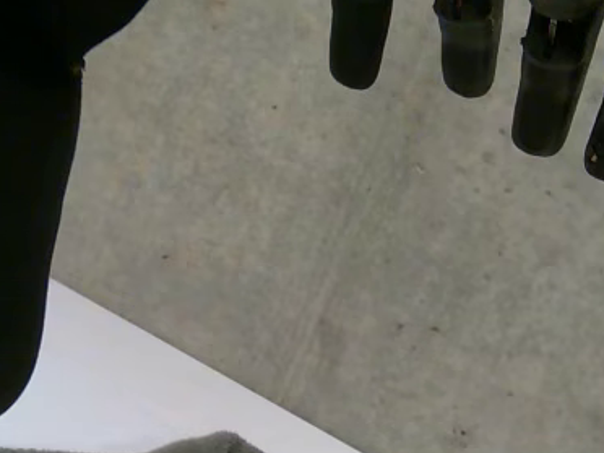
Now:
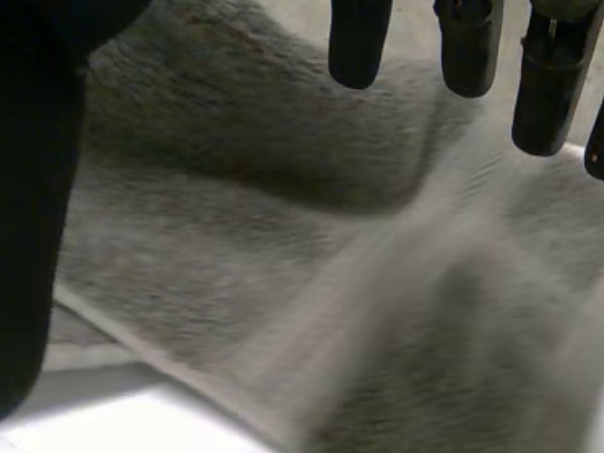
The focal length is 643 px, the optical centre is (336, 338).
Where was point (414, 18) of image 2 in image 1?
[257, 321]
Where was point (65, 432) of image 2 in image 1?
out of view
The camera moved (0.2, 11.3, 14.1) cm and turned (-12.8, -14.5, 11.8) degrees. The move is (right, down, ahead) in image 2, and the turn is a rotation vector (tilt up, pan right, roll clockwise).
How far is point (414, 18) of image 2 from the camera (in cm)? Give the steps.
In image 1: (257, 321)
Lens distortion: small
Corrected for the turn = (257, 321) rotated by (12.8, 14.5, -11.8) degrees = (403, 174)
Shift in y = 174 - 18 = 156 px
Pixels from centre = 174 - 338 = -164 px
Depth = (focal length * move down - pixels from centre * move ahead) / shift = (643 * 11.3 - (-164) * 14.1) / 156 = (7265.9 - (-2312.4)) / 156 = 9578.3 / 156 = 61.4 cm
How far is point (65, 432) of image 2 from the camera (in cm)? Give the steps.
In image 1: out of view, so can't triangulate
Depth by eye ~ 18.0 cm
